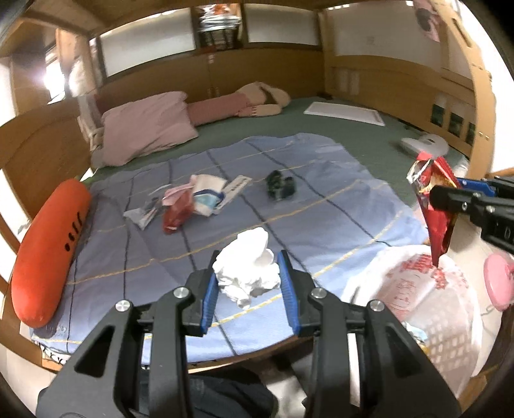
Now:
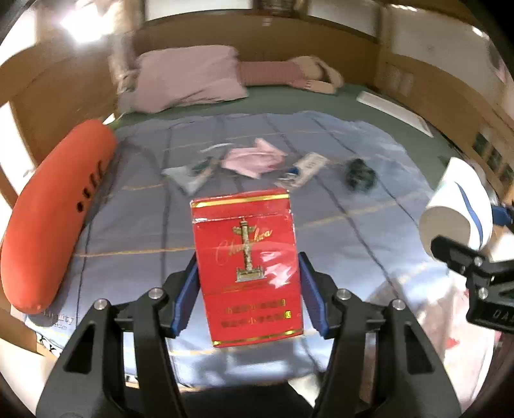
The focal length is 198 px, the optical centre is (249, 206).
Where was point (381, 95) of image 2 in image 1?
[333, 101]
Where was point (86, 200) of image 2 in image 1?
[72, 242]
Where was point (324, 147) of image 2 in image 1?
[254, 168]
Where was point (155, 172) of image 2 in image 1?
[120, 216]
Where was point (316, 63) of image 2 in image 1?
[260, 87]
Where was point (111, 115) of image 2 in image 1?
[88, 170]
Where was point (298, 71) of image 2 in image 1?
[244, 100]
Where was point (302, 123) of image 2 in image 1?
[240, 150]
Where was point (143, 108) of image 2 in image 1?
[112, 162]
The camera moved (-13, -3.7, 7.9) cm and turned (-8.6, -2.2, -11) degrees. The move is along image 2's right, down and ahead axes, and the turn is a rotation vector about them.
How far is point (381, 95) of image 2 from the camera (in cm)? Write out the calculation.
Match in image 1: (333, 101)
Lens distortion: too large to triangulate
Depth ~ 110.8 cm
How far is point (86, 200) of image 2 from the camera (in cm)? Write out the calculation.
Match in image 1: (72, 242)
Lens distortion: too large to triangulate
Depth ~ 28.5 cm
